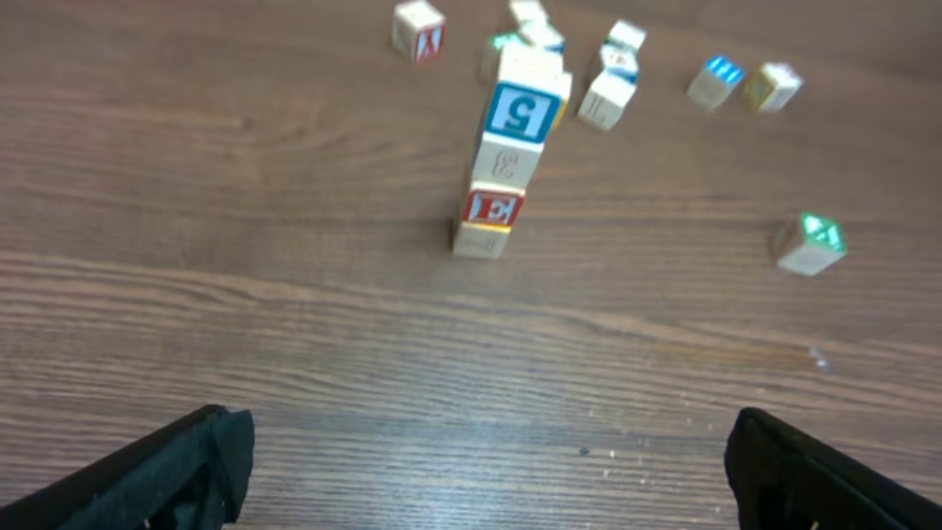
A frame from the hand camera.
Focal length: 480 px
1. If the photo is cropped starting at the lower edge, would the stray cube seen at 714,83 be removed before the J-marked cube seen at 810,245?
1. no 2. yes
1
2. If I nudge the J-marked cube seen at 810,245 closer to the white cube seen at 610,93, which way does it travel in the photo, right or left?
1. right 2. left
2
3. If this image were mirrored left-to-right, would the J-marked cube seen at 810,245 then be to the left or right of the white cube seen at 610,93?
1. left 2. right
1
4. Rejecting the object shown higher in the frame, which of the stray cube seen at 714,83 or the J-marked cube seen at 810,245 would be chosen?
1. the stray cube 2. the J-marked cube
2
